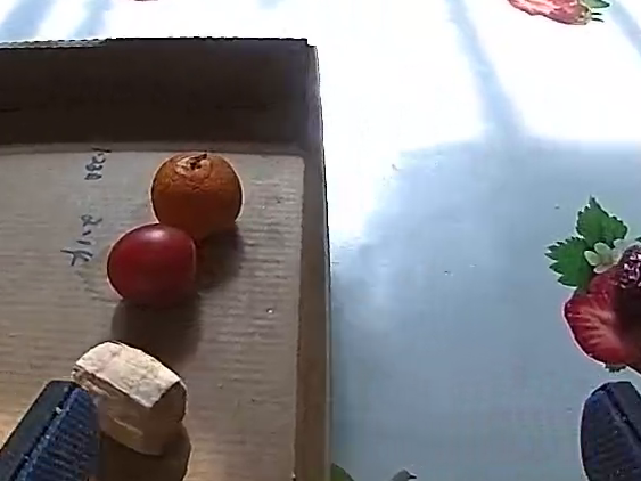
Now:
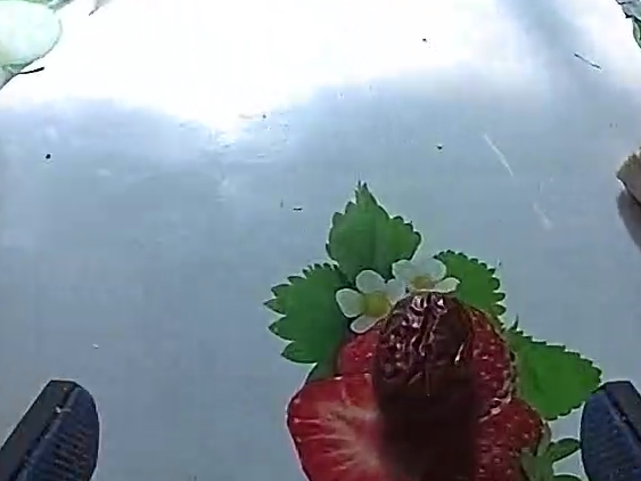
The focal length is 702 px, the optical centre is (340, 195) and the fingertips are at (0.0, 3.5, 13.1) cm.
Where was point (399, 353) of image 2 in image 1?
[631, 272]
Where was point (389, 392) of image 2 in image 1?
[622, 298]
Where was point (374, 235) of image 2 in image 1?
[601, 224]
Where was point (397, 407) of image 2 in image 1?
[627, 307]
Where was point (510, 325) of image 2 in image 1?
out of view
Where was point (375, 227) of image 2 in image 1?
[601, 220]
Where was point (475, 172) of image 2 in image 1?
out of view
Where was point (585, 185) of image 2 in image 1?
out of view
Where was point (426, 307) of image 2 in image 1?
out of view
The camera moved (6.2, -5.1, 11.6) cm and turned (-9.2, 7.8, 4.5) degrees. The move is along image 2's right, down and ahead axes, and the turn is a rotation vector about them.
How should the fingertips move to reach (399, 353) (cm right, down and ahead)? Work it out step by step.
In image 1: (631, 272)
Lens distortion: large, but it mostly cancels out here
Corrected for the turn = (631, 272) rotated by (9.2, -7.8, -4.5) degrees = (524, 140)
Shift in y = 140 - 353 = -213 px
Pixels from centre = 140 - 195 = -55 px
Depth = (focal length · move down - pixels from centre · move ahead) / shift = (702 · (-5.1) - (-55) · 11.6) / (-213) = (-3580.2 - (-638)) / (-213) = -2942.2 / (-213) = 13.8 cm
Right of the camera = (x - centre x) · depth / focal length = (399 - 340) · 13.8 / 702 = 1.2 cm
Down from the camera = (y - centre y) · depth / focal length = (353 - 195) · 13.8 / 702 = 3.1 cm
From the fingertips = (right, down, depth) - fingertips = (1.2, 3.1, 13.8) - (0.0, 3.5, 13.1) = (1.2, -0.4, 0.7) cm
Between the fingers? maybe
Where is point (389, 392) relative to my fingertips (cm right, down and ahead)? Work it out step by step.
In image 1: (622, 298)
Lens distortion: large, but it mostly cancels out here
Corrected for the turn = (622, 298) rotated by (9.2, -7.8, -4.5) degrees = (517, 165)
Shift in y = 165 - 392 = -227 px
Pixels from centre = 165 - 195 = -30 px
Depth = (focal length · move down - pixels from centre · move ahead) / shift = (702 · (-5.1) - (-30) · 11.6) / (-227) = (-3580.2 - (-348)) / (-227) = -3232.2 / (-227) = 14.2 cm
Right of the camera = (x - centre x) · depth / focal length = (389 - 340) · 14.2 / 702 = 1.0 cm
Down from the camera = (y - centre y) · depth / focal length = (392 - 195) · 14.2 / 702 = 4.0 cm
From the fingertips = (right, down, depth) - fingertips = (1.0, 4.0, 14.2) - (0.0, 3.5, 13.1) = (1.0, 0.5, 1.1) cm
Between the fingers? maybe
